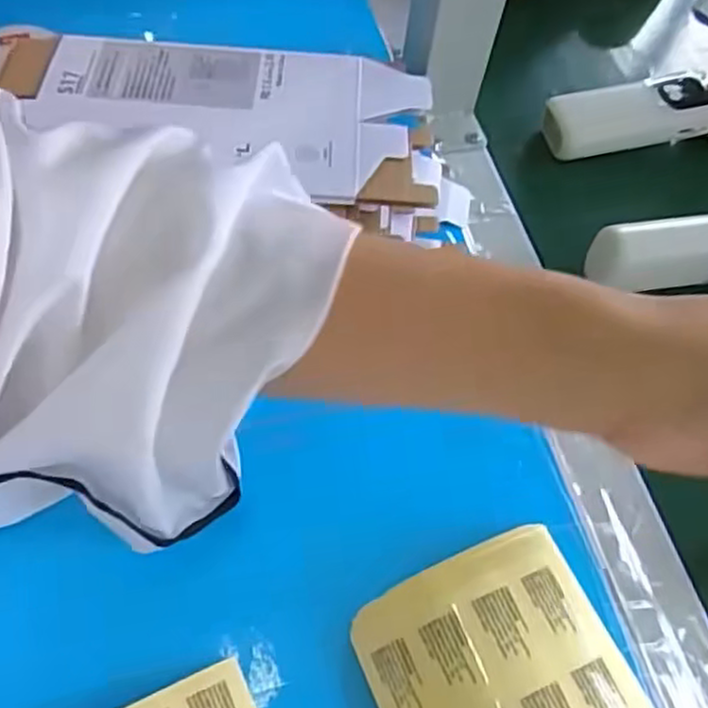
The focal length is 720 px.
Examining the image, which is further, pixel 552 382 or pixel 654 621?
pixel 654 621

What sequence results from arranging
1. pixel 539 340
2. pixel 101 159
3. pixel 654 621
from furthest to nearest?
pixel 654 621 > pixel 101 159 > pixel 539 340

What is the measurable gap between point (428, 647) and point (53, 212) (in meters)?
0.209

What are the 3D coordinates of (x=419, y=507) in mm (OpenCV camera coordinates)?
(31, 72, 339)

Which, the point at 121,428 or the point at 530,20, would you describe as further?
the point at 530,20

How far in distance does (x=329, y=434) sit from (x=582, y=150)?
260 millimetres

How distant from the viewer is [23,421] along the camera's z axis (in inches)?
10.04

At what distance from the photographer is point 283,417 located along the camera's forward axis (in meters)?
0.341

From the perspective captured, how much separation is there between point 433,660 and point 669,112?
0.370 m

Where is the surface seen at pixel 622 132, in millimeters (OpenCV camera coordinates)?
(171, -141, 462)

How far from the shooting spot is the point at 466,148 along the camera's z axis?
465mm

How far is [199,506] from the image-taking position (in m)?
0.309

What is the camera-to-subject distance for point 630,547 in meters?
0.333

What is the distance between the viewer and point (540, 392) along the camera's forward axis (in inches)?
9.30

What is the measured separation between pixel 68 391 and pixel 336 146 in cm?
20.5

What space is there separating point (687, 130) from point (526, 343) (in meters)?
0.319

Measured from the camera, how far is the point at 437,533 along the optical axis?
1.100 feet

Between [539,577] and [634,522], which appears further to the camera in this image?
[634,522]

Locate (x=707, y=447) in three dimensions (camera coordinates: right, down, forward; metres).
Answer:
(0.113, 0.030, 0.231)

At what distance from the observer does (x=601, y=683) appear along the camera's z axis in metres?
0.271

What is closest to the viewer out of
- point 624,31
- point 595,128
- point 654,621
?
point 654,621

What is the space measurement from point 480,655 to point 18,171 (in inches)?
9.36

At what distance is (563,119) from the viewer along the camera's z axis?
0.461 m
